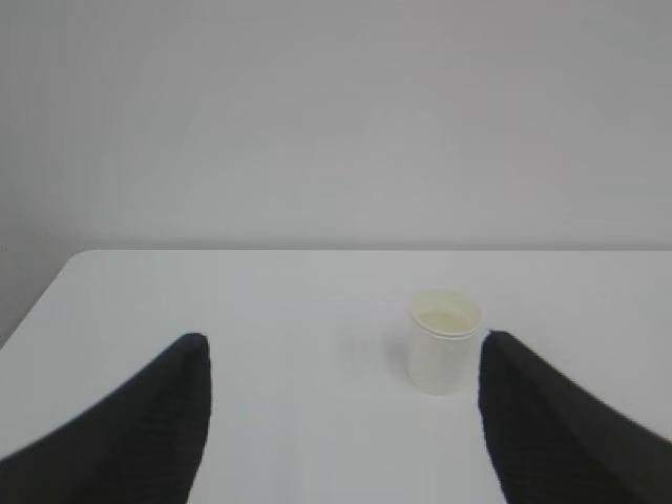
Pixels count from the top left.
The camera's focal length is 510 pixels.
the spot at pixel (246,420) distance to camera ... 46.7cm
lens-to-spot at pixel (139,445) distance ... 8.2cm
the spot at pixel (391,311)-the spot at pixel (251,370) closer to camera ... The spot at pixel (251,370)
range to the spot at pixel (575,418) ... 8.1cm
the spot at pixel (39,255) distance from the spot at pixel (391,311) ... 50.5cm
